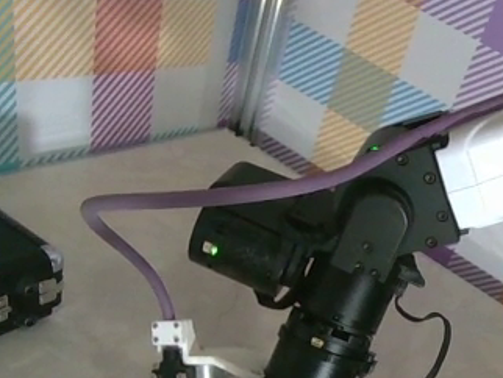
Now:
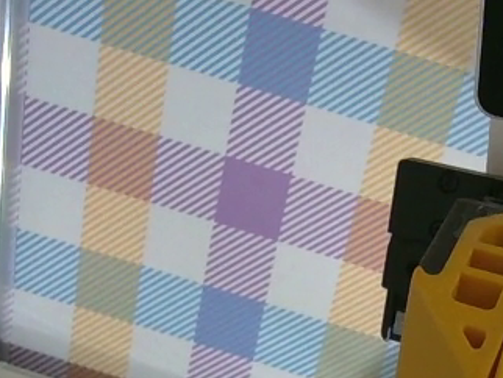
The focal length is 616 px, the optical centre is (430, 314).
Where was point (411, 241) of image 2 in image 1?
moved
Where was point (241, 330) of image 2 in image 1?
hidden
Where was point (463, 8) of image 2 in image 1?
out of view
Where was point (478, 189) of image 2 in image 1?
moved
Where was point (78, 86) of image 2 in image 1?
out of view
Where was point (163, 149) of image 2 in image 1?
out of view
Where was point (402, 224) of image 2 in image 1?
moved
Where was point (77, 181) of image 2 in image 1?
out of view
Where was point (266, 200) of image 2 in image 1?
out of view
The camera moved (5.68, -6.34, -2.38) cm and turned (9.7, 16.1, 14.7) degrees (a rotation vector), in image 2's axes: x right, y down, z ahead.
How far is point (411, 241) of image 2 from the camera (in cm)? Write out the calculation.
Match in image 1: it moved, so can't triangulate
Depth ≈ 19.2 cm
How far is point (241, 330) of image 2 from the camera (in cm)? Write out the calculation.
Match in image 1: hidden, so can't triangulate
Depth ≈ 84.4 cm
